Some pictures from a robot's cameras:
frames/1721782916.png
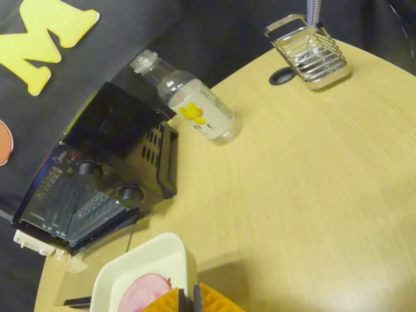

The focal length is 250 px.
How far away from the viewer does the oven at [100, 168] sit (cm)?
Close to 30.9 cm.
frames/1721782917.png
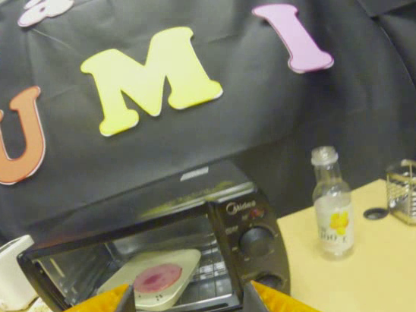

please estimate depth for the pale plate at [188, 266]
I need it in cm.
34.6 cm from the camera.
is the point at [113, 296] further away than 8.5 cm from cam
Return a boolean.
True
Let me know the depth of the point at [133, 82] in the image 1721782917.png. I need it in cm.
The camera is 62.8 cm from the point at [133, 82] in the image 1721782917.png.
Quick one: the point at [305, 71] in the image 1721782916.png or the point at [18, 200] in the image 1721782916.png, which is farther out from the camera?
That would be the point at [18, 200] in the image 1721782916.png.
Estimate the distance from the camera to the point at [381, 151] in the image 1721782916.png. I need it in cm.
Around 20.0 cm.
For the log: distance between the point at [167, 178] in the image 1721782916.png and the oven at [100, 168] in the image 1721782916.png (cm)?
I get 11.5 cm.
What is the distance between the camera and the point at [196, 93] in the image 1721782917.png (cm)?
It's 63.7 cm away.
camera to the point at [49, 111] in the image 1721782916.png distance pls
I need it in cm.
Estimated at 63.2 cm.
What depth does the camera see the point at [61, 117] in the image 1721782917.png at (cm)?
Somewhere near 60.3 cm.
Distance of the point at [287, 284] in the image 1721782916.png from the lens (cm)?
About 17.9 cm from the camera.
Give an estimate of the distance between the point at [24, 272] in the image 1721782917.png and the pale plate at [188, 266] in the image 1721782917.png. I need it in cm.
My estimate is 25.5 cm.
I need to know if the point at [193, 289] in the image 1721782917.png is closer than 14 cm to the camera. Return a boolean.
False
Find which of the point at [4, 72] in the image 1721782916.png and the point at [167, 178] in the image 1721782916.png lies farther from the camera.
The point at [4, 72] in the image 1721782916.png sits farther back.
